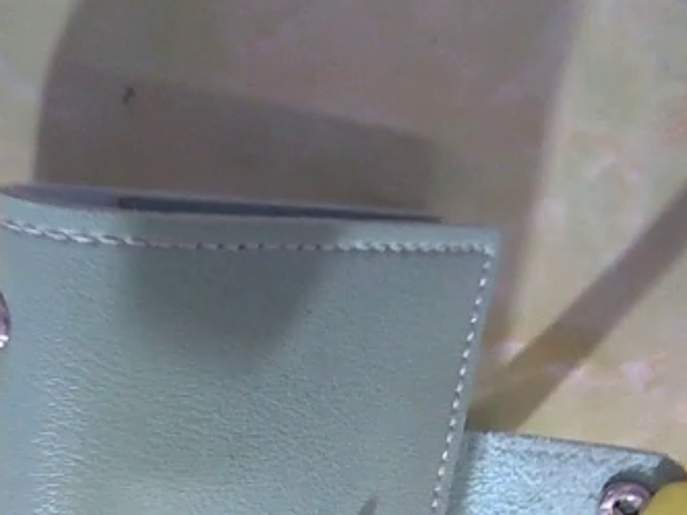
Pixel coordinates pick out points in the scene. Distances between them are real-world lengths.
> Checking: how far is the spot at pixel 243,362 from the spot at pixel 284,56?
1.8 in.
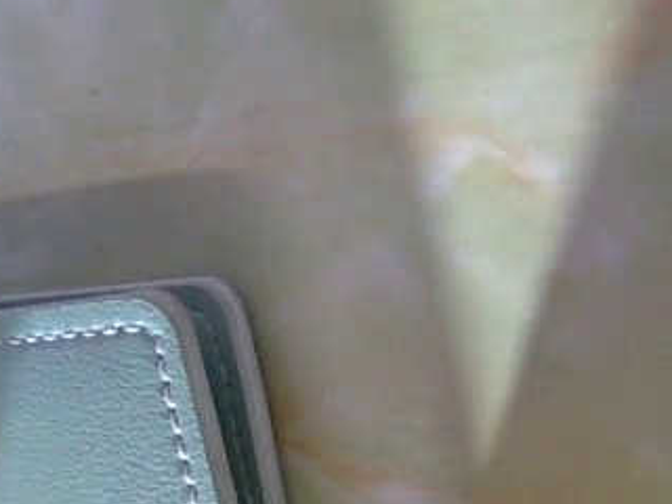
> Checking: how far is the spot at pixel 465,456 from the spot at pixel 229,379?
1.1 in.
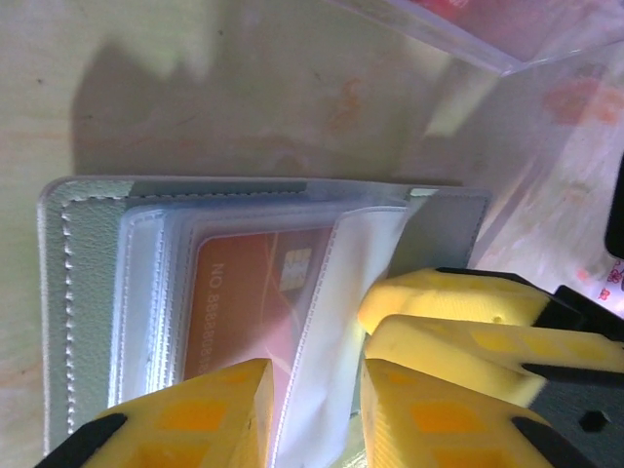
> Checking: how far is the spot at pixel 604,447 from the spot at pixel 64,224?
4.9 in.
